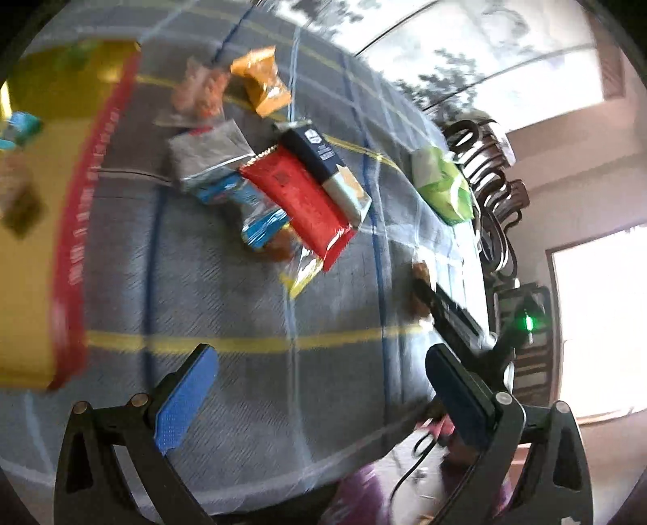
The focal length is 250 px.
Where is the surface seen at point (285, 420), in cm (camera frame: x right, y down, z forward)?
(-2.8, 10.8, 16.1)

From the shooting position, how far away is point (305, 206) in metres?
0.198

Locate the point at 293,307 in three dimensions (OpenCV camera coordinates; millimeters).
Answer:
(-22, 25, 187)

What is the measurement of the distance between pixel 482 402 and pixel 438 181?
35.7cm

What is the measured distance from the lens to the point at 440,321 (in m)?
0.227

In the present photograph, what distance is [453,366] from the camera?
0.263 feet

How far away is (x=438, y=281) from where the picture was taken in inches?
13.85

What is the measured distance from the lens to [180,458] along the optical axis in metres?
0.106

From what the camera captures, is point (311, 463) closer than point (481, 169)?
Yes

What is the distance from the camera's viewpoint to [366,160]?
0.932 feet

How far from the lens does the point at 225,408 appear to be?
0.449 feet

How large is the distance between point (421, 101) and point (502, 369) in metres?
1.310

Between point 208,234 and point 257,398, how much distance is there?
0.387 ft

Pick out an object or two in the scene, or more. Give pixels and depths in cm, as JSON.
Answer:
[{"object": "green tissue pack", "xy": [443, 184], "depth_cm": 34.4}, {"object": "plaid tablecloth", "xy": [243, 283], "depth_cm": 16.6}]

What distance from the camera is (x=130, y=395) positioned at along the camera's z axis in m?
0.101

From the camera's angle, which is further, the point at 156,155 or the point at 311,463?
the point at 311,463

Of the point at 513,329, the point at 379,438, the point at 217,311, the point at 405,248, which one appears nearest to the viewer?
the point at 217,311

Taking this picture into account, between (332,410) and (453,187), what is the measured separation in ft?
1.208
